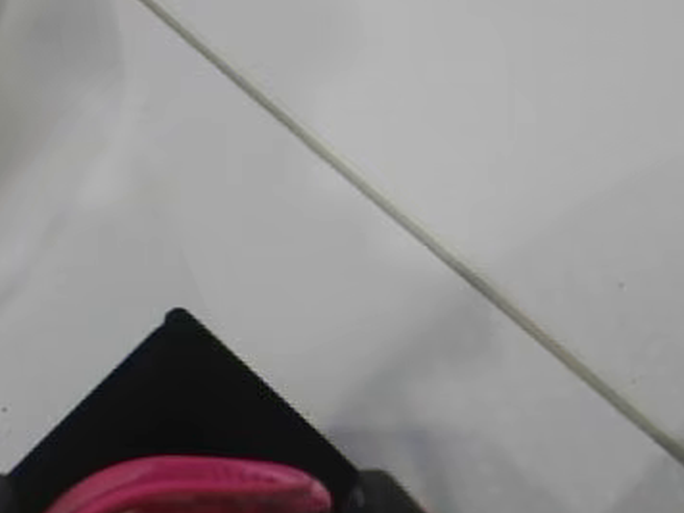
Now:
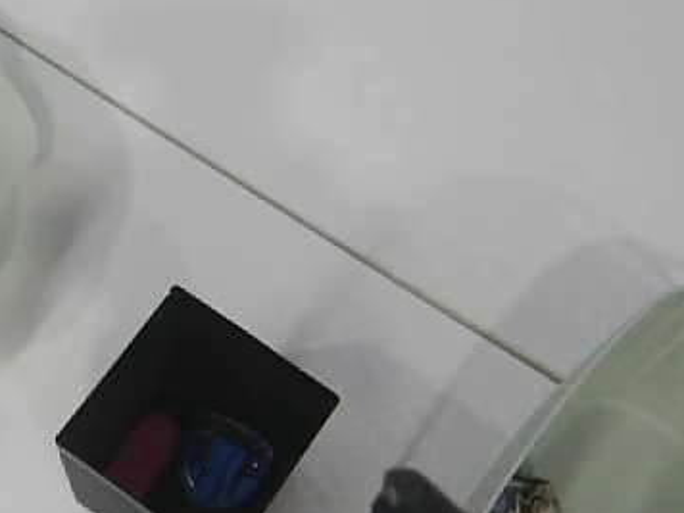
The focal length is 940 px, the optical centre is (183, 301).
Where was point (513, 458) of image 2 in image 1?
out of view
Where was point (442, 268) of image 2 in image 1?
[608, 320]
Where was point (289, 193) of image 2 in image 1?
[373, 158]
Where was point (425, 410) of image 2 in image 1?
out of view
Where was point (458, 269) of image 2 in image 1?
[632, 327]
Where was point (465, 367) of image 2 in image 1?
[632, 497]
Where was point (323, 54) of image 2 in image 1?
out of view
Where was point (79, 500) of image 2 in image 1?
out of view
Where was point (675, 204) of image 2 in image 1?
out of view
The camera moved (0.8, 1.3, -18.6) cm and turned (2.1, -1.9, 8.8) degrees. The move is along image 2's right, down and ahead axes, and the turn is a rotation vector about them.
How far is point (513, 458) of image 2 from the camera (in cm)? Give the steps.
Match in image 1: out of view, so can't triangulate
Estimated depth ~ 34.4 cm
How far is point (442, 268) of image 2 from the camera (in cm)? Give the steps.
Match in image 1: (608, 320)
Lens distortion: small
Without the rotation = (608, 320) rotated by (-2.1, 1.9, -8.8) degrees = (647, 286)
Shift in x = 647 - 442 = 205 px
Pixels from centre = 647 - 183 = 464 px
Depth = (focal length * move right - pixels from centre * move ahead) / shift = (940 * 0.8 - 464 * (-18.6)) / 205 = (752 - (-8630.4)) / 205 = 9382.4 / 205 = 45.8 cm
